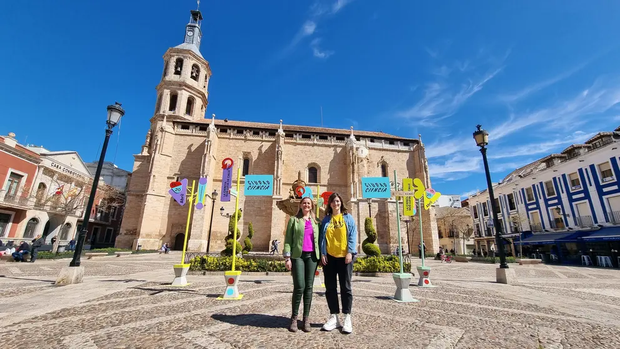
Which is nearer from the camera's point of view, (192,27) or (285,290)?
(285,290)

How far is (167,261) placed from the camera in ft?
45.7

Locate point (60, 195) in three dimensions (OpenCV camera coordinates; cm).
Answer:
(-1913, 161, 1881)

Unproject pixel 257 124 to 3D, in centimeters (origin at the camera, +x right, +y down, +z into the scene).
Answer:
(-651, -616, 3042)

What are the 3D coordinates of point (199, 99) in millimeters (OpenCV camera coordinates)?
(-13750, -9361, 30484)

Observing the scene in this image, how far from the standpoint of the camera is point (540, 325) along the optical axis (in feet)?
11.0

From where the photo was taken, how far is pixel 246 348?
2371 mm

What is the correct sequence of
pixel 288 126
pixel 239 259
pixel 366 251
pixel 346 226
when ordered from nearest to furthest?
pixel 346 226 < pixel 239 259 < pixel 366 251 < pixel 288 126

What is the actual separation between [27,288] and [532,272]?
59.7 ft

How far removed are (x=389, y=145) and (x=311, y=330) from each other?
28.1 meters

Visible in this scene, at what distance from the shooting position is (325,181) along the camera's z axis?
2645 cm

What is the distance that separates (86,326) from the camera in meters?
3.02

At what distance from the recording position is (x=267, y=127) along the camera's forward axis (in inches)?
1110

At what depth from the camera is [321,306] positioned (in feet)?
14.3

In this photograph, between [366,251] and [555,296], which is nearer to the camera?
[555,296]

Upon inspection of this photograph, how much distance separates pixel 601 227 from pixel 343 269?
23.8 m

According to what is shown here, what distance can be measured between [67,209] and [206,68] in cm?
2284

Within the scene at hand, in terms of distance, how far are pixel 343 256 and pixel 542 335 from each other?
2534mm

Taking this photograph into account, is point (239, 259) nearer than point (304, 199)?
No

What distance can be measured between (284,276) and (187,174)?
66.4 feet

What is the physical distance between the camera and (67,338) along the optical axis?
264 centimetres

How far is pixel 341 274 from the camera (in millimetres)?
3053

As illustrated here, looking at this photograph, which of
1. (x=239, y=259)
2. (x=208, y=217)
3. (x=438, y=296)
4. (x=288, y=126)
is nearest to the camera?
(x=438, y=296)
